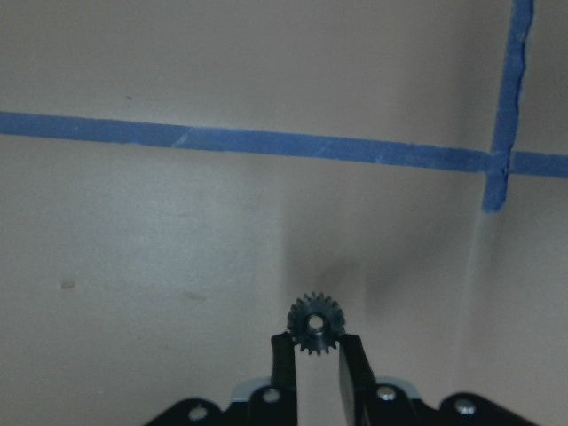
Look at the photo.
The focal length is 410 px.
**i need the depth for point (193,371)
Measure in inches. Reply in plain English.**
The distance between the lens and point (193,371) is 7.8 inches.

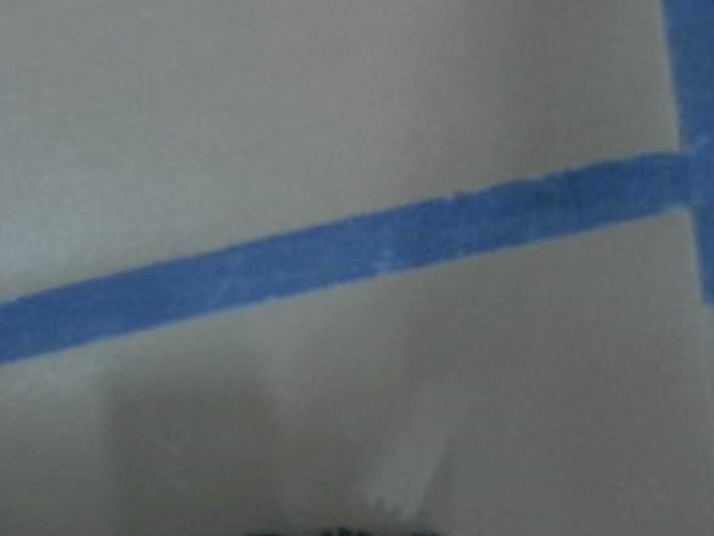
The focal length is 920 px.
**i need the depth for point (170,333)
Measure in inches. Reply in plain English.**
The distance between the lens and point (170,333) is 5.7 inches.

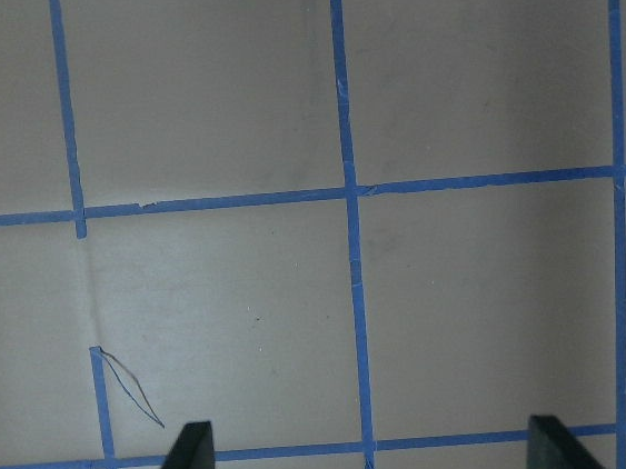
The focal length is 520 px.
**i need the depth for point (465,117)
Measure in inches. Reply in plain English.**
The distance between the lens and point (465,117) is 17.8 inches.

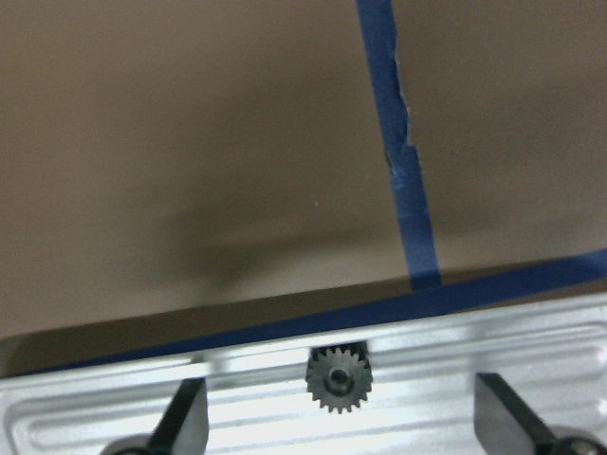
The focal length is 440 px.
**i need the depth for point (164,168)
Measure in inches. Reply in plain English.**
The distance between the lens and point (164,168) is 5.7 inches.

